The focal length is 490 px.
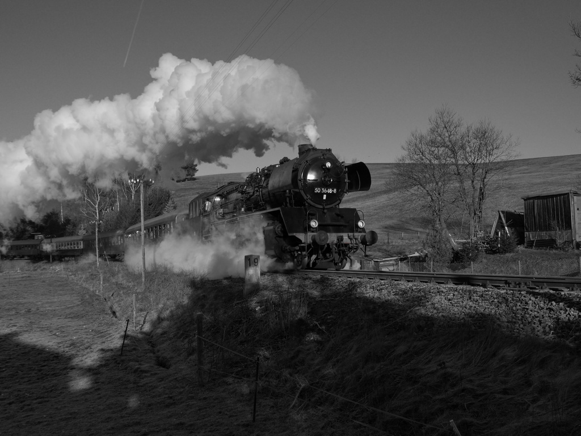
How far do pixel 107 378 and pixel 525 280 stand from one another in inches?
330

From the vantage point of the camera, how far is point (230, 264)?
58.4 feet

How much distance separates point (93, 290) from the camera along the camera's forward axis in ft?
75.5

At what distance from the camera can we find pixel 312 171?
1553 centimetres

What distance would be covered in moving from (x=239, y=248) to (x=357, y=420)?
1168cm

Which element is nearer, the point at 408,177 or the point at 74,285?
the point at 74,285

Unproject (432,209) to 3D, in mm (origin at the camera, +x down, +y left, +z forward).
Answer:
(-623, -10067, 34625)

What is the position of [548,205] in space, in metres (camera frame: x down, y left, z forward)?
(-0.80, -16.92, 32.00)

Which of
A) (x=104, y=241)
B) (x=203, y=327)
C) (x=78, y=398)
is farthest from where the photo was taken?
(x=104, y=241)

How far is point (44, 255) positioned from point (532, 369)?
52979 mm

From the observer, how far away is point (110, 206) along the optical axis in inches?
2320

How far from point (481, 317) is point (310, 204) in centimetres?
831

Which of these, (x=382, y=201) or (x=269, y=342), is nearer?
(x=269, y=342)

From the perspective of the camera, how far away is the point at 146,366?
390 inches

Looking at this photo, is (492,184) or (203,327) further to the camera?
(492,184)

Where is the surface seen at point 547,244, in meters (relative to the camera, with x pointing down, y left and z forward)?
(1.69, -16.50, 31.34)

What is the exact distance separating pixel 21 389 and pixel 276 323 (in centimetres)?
476

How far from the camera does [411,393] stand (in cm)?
624

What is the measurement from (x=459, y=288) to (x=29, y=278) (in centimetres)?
3069

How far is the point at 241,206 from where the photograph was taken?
18625mm

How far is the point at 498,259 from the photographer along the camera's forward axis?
1057 inches

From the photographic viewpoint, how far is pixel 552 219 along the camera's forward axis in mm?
31438

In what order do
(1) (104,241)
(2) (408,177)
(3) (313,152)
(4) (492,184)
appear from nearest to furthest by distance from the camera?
(3) (313,152)
(2) (408,177)
(1) (104,241)
(4) (492,184)
